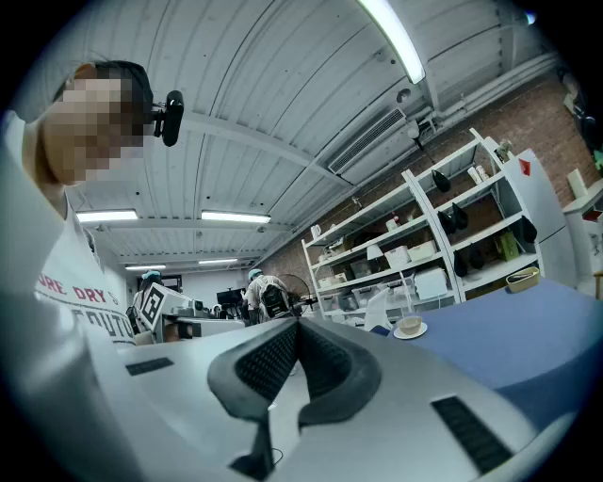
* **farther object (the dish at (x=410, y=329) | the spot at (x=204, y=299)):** the spot at (x=204, y=299)
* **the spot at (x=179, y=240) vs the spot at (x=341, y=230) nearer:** the spot at (x=341, y=230)
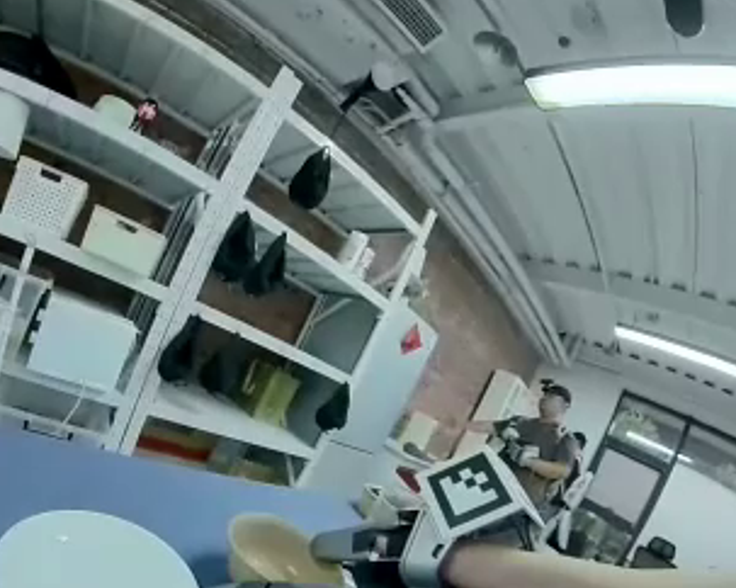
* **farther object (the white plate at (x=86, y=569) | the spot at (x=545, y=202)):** the spot at (x=545, y=202)
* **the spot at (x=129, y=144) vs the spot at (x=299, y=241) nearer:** the spot at (x=129, y=144)
